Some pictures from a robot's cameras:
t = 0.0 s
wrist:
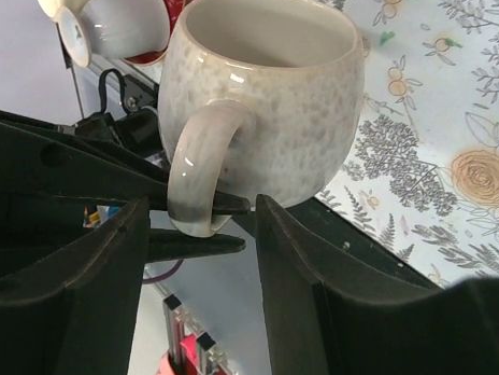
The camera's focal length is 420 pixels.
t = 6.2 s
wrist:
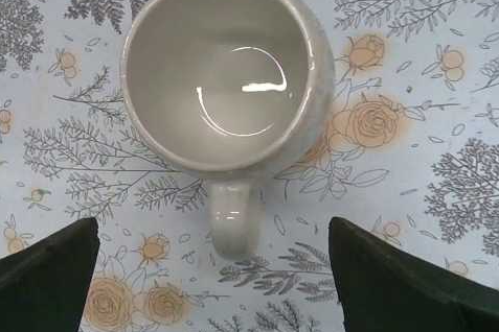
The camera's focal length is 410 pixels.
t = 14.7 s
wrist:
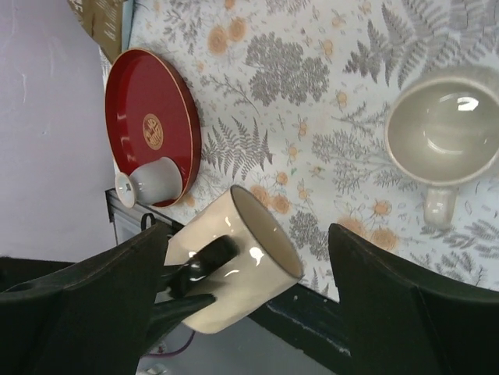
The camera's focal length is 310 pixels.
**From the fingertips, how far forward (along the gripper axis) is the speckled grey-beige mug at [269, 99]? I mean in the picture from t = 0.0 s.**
3.2 cm forward.

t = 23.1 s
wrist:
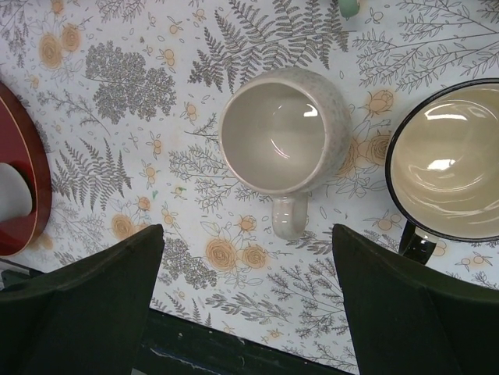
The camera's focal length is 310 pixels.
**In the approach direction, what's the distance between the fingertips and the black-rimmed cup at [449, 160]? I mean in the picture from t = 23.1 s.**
About 9.3 cm, forward only.

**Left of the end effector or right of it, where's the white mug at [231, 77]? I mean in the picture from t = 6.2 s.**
It's right for the white mug at [231, 77].

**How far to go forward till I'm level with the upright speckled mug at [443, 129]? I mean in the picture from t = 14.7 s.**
Approximately 15.1 cm.

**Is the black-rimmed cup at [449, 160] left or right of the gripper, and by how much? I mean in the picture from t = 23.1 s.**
I'd say 15.9 cm right.

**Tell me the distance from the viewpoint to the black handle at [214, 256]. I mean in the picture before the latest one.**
17.4 cm from the camera.

